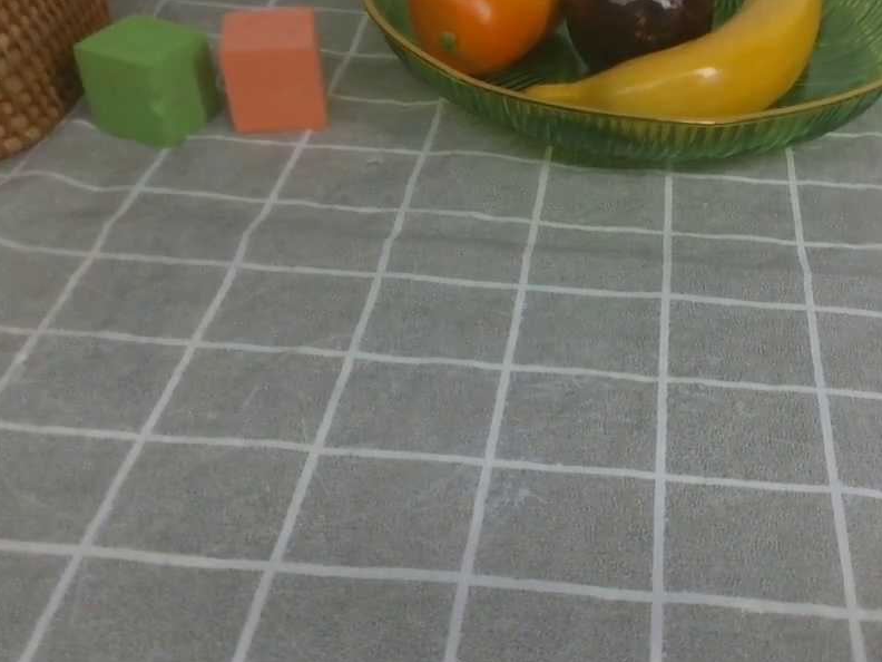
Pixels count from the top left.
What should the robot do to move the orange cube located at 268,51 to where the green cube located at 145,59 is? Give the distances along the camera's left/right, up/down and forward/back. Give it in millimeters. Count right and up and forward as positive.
[-44, -5, -5]

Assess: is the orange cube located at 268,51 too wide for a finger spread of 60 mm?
No

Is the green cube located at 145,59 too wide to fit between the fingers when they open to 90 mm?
No

